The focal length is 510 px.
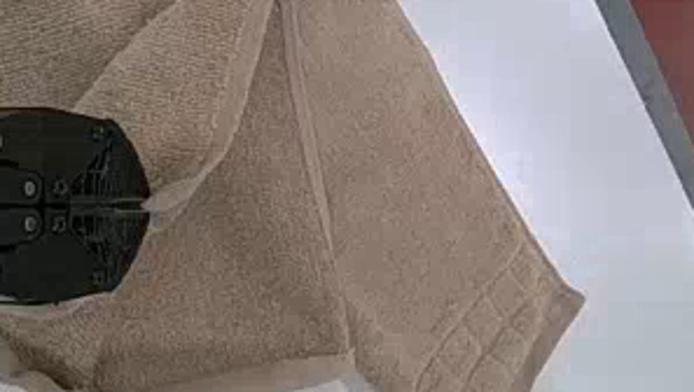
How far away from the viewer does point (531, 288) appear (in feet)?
1.200

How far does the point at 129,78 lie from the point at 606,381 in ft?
1.423

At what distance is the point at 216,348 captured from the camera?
9.63 inches

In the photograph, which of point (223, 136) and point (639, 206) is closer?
point (223, 136)

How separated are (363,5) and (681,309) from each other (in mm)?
432

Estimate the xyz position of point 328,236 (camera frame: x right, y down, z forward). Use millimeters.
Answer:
(-11, 22, 276)

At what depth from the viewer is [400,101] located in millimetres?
314

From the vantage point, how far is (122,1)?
224mm

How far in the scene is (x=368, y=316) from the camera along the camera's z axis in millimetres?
292

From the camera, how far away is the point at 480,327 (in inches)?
13.38

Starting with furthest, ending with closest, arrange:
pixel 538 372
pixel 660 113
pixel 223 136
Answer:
pixel 660 113 → pixel 538 372 → pixel 223 136

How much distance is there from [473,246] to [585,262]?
0.447 ft

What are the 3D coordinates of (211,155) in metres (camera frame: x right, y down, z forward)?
(-0.061, -0.018, 0.223)

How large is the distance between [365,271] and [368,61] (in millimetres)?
124

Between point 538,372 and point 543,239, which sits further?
point 543,239

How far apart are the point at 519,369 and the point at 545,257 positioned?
8.5 centimetres

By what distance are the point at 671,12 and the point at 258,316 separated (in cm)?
247.9

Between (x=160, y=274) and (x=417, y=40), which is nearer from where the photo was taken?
(x=160, y=274)

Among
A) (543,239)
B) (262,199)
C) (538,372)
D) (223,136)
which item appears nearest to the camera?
(223,136)

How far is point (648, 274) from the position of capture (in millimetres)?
473

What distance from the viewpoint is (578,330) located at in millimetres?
413

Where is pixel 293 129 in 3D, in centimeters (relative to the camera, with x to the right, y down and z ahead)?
(-2.9, -3.5, 26.9)

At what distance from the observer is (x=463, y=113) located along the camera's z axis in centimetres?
35.2
